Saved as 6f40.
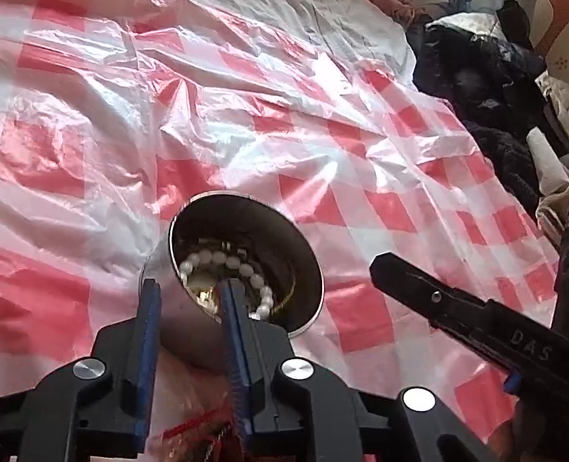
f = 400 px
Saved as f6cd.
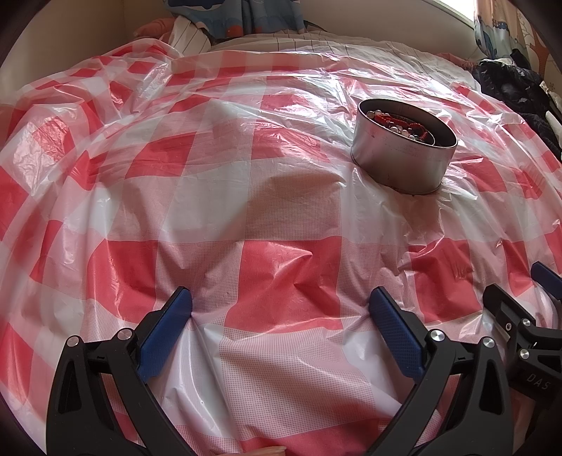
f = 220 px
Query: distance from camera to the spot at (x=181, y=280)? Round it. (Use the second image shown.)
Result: ~11 cm
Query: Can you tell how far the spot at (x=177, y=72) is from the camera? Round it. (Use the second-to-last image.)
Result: ~36 cm
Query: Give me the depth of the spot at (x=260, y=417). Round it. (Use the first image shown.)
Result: ~7 cm
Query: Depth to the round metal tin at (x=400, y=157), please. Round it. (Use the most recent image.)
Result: ~14 cm
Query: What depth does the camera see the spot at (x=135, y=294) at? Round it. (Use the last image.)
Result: ~10 cm
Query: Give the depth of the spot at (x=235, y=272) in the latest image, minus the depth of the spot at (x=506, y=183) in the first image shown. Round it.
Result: -60 cm
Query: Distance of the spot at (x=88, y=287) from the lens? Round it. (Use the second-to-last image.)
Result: ~19 cm
